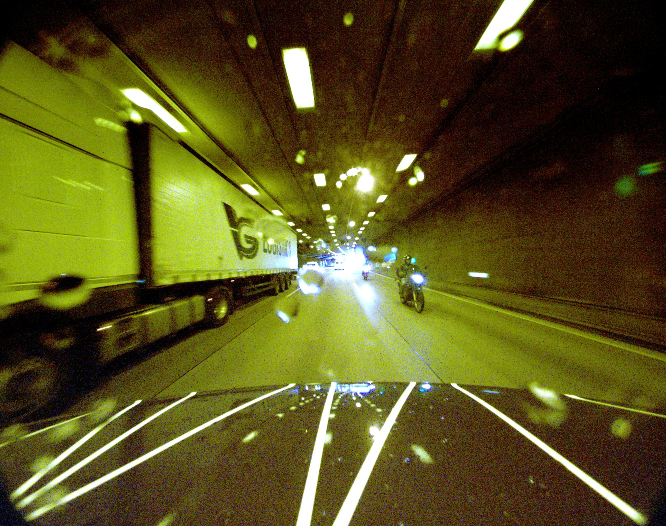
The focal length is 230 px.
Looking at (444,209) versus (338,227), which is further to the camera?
(338,227)

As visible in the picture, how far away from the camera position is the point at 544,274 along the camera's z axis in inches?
278

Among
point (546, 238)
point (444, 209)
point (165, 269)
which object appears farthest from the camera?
point (444, 209)

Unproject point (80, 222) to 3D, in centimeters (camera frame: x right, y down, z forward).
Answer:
(-300, -51, 276)

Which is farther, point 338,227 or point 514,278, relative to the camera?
point 338,227

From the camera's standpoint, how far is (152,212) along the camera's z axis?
3790 millimetres

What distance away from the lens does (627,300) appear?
16.6 feet

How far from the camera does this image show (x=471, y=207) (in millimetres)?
10648

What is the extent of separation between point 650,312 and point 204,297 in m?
9.49

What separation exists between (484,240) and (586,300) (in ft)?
14.5

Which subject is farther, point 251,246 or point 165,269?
point 251,246

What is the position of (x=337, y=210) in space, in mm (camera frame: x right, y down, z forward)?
(216, -3647, 15627)

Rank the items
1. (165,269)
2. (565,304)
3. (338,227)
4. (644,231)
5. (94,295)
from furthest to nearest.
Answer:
(338,227) > (565,304) > (644,231) > (165,269) > (94,295)

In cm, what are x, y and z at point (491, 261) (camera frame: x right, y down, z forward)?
(639, -16, 948)

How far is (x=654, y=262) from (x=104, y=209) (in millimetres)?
9437

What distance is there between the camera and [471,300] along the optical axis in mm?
9185

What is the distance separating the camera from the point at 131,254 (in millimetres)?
3360

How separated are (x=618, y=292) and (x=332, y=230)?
70.9 feet

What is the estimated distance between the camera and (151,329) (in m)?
3.76

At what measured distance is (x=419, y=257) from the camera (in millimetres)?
18027

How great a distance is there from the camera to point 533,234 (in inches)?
291

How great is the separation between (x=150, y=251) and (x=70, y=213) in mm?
1182

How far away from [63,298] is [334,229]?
74.9 ft
